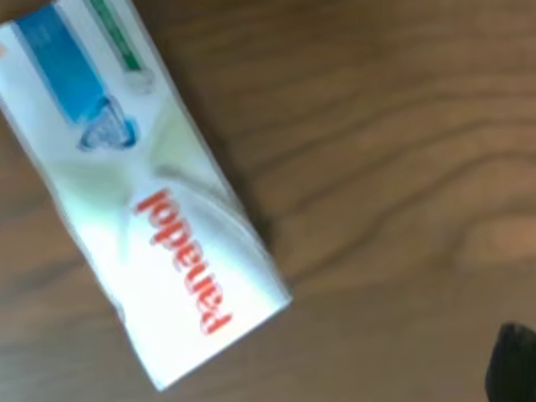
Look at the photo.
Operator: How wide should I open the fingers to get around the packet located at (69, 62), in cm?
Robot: Probably around 4.9 centimeters.
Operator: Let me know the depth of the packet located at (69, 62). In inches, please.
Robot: That's 6.7 inches.
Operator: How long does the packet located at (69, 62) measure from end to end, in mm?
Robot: Roughly 117 millimeters.
